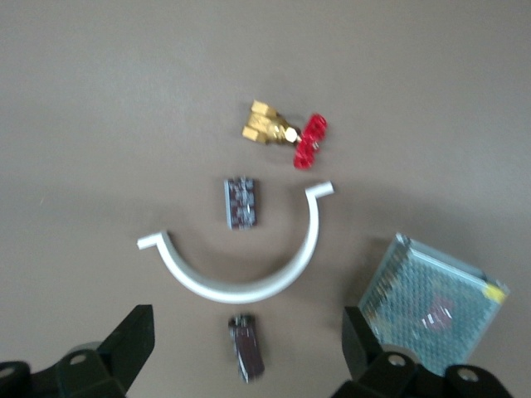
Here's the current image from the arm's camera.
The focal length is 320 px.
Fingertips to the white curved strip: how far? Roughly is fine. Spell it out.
Sixteen centimetres.
